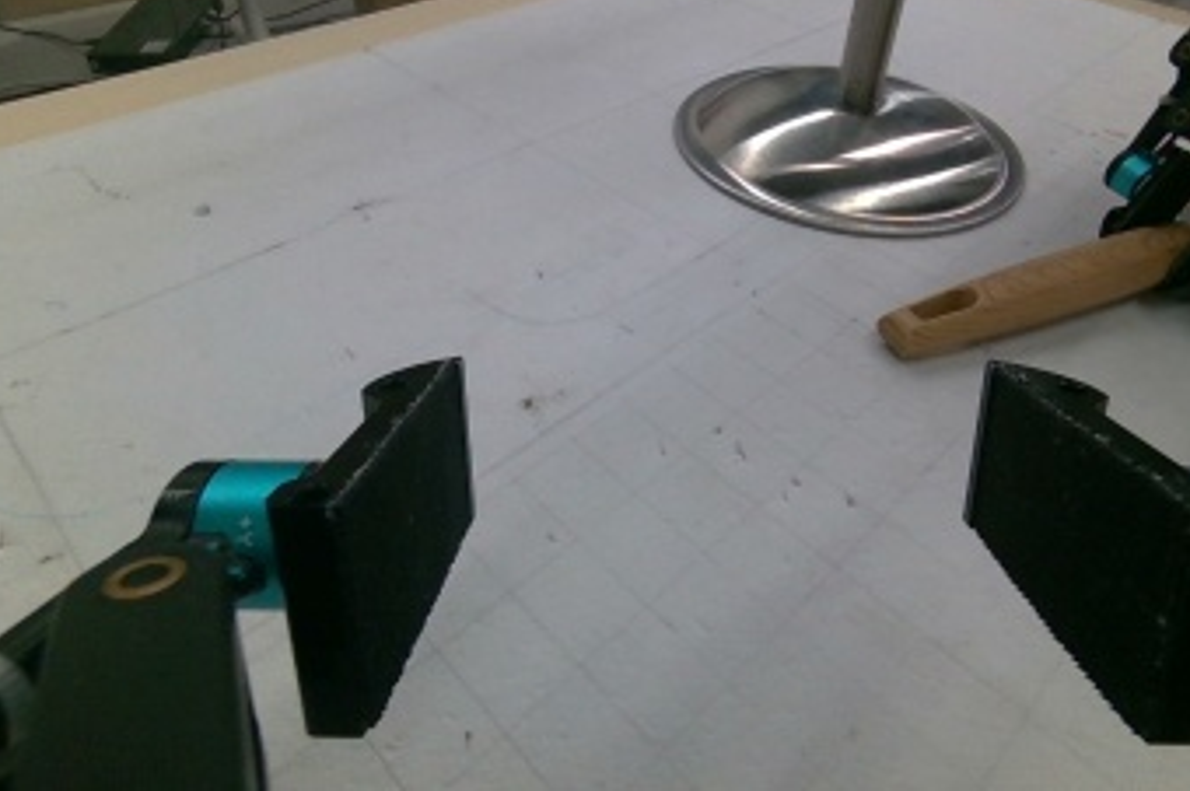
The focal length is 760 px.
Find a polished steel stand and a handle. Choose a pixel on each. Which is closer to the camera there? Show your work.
Polished steel stand: at (845, 152), depth ~ 31.2 cm
Handle: at (1107, 271), depth ~ 24.8 cm
Compare the depths: 24.8 < 31.2
Answer: handle
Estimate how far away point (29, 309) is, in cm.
23.1
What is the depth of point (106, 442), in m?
0.195
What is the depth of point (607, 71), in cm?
37.5
